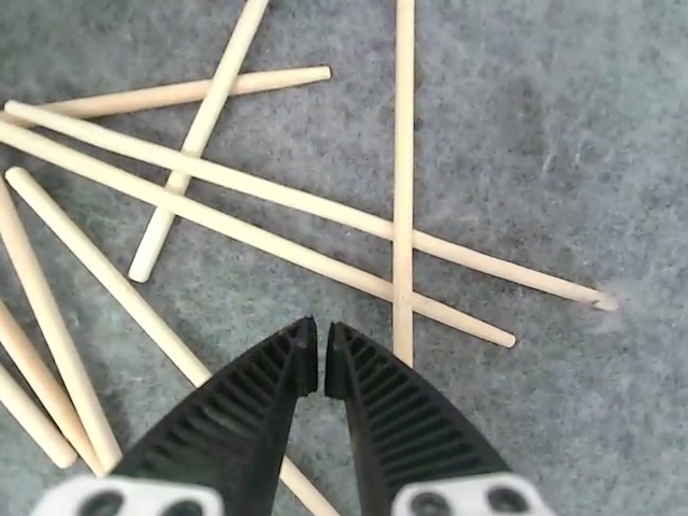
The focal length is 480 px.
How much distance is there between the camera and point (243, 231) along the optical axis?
0.144 m

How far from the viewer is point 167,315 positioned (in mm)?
147

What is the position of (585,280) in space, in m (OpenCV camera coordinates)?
(0.080, 0.007, 0.168)

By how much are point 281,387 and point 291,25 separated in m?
0.117

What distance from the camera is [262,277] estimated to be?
0.498 feet

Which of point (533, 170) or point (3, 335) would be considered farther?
point (533, 170)

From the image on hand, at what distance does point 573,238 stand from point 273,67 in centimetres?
11.6

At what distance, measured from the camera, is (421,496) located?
0.249 feet

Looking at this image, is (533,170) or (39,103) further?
(533,170)

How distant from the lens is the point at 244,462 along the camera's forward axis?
8.2 centimetres

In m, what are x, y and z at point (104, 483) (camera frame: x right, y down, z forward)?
(-0.038, 0.034, 0.074)

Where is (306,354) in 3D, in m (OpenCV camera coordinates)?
(-0.012, 0.024, 0.120)

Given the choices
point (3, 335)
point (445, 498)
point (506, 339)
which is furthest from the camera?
point (506, 339)

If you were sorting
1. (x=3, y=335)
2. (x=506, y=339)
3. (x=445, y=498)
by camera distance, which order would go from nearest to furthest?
(x=445, y=498)
(x=3, y=335)
(x=506, y=339)

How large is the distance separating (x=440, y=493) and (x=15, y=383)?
12.7cm

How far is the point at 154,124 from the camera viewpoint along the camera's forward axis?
0.150 metres

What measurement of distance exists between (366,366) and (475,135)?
9.2 cm

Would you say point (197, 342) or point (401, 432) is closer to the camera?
point (401, 432)

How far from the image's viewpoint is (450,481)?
3.15 inches

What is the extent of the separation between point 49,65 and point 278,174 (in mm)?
75

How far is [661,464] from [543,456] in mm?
45

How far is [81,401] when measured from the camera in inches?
5.41

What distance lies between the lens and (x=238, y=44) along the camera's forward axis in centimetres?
14.9
